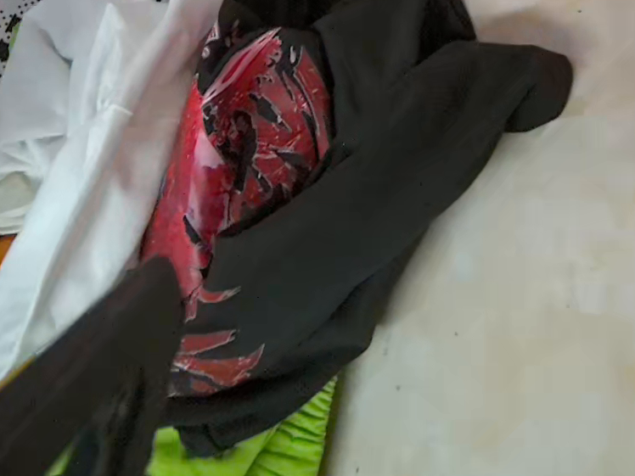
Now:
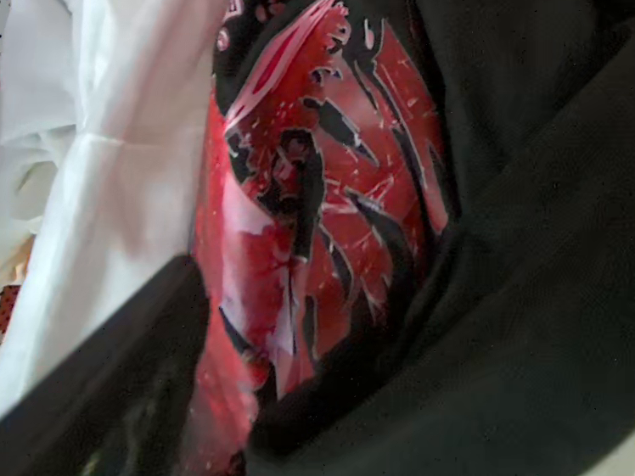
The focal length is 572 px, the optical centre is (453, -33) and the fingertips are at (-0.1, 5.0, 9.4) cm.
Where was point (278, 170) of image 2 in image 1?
[229, 132]
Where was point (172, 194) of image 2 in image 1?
[152, 158]
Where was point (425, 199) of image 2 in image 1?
[317, 142]
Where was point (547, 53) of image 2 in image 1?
[392, 66]
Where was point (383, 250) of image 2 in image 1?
[291, 170]
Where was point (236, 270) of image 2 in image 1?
[198, 190]
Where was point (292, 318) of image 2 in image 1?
[229, 220]
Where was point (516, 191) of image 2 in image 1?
[365, 122]
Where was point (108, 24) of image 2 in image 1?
[117, 50]
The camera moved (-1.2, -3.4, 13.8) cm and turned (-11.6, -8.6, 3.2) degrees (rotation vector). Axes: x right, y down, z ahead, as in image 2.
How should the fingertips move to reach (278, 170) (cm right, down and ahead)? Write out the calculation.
In image 1: (229, 132)
Lens distortion: small
Without the rotation = (229, 132) rotated by (11.6, 8.6, -3.2) degrees = (335, 16)
Parallax in y = 16 - 170 = -154 px
Pixels from centre = 16 - (-33) = 49 px
Depth = (focal length × move down - pixels from centre × move ahead) / parallax = (572 × (-3.4) - 49 × 13.8) / (-154) = (-1944.8 - 676.2) / (-154) = -2621 / (-154) = 17.0 cm
Right of the camera ≈ -5.2 cm
Down from the camera ≈ 5.7 cm
Offset = (right, down, depth) - fingertips = (-5.2, 5.7, 17.0) - (-0.1, 5.0, 9.4) = (-5.1, 0.7, 7.6) cm
Would closing now pinch that exact spot? no
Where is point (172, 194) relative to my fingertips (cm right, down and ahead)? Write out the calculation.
In image 1: (152, 158)
Lens distortion: small
Without the rotation = (152, 158) rotated by (11.6, 8.6, -3.2) degrees = (272, 41)
Parallax in y = 41 - 194 = -153 px
Pixels from centre = 41 - (-33) = 74 px
Depth = (focal length × move down - pixels from centre × move ahead) / parallax = (572 × (-3.4) - 74 × 13.8) / (-153) = (-1944.8 - 1021.2) / (-153) = -2966 / (-153) = 19.4 cm
Right of the camera ≈ -9.5 cm
Down from the camera ≈ 7.2 cm
Offset = (right, down, depth) - fingertips = (-9.5, 7.2, 19.4) - (-0.1, 5.0, 9.4) = (-9.4, 2.2, 10.0) cm
Would closing now pinch that exact spot? no
